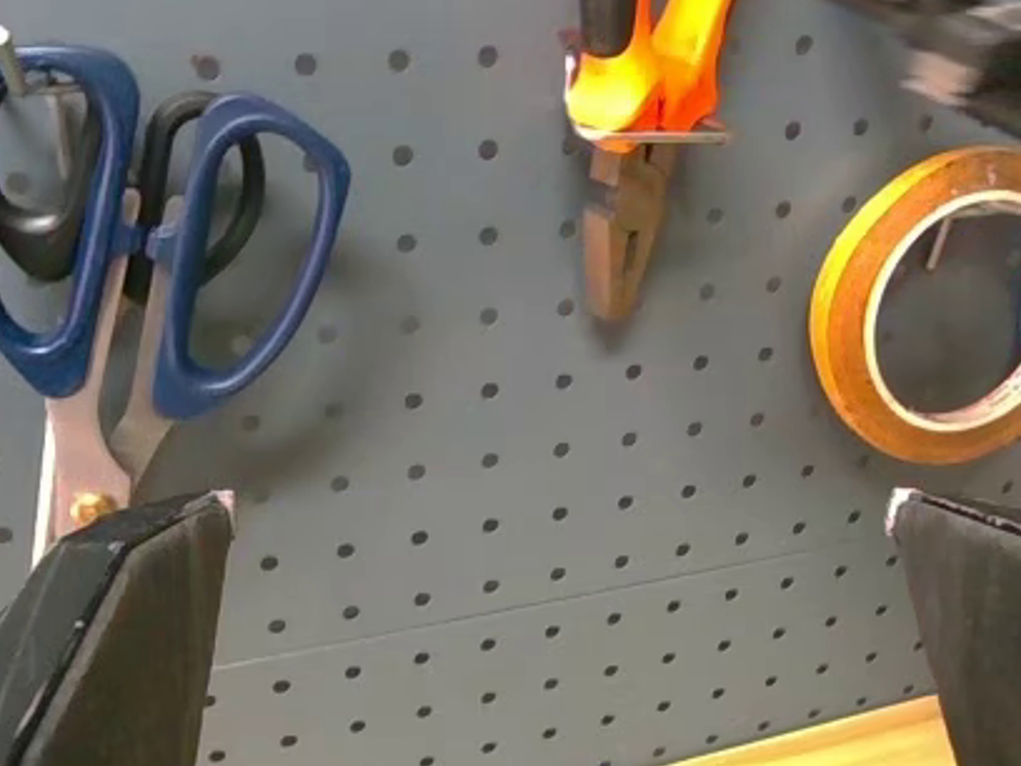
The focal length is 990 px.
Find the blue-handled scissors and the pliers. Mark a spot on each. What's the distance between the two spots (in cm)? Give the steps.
Blue-handled scissors: at (93, 466), depth ≈ 26.9 cm
Pliers: at (639, 78), depth ≈ 25.3 cm
Difference across the image ≈ 17.8 cm
Depth difference = 26.9 - 25.3 = 1.6 cm
Total distance = √(difference across the image² + depth difference²) = √(17.8² + 1.6²) = 17.9 cm
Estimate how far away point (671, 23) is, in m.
0.26
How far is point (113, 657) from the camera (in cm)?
7.3
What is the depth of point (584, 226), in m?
0.31
